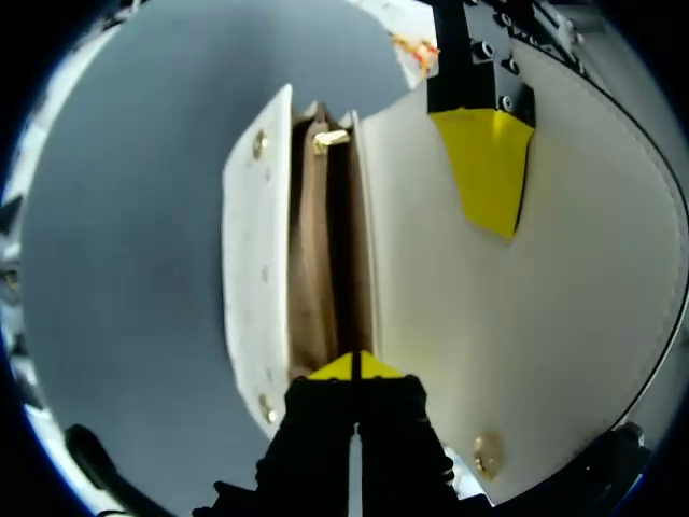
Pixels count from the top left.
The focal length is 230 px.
Q: Does the point at column 164, row 279 appear deeper in the image than the point at column 229, row 378?
A: nope
Q: What distance is the point at column 185, row 222 from the camera at, in centimeters?
A: 16.6 centimetres
Q: Distance of the point at column 166, row 335 from camera < 36 centimetres?
A: yep
Q: How far into the scene is the point at column 216, row 340, counting from the camera, in centimeters?
A: 17.8 centimetres
Q: How far does the point at column 185, row 334 lie from the point of view of this shot, in centimeters?
A: 15.9 centimetres
Q: How far is the point at column 216, row 340 located from the point at column 185, row 222, in centimeters?
A: 11.4 centimetres
Q: What distance is the point at column 222, row 296 from the camera at, in centimeters?
A: 18.5 centimetres
